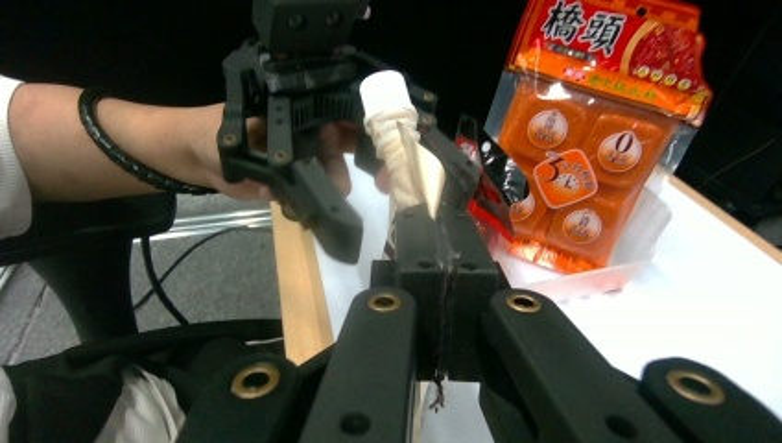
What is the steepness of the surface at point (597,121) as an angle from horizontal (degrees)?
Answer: 64
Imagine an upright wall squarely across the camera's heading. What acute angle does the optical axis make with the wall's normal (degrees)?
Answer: 41
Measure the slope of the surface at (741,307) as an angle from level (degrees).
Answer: 0
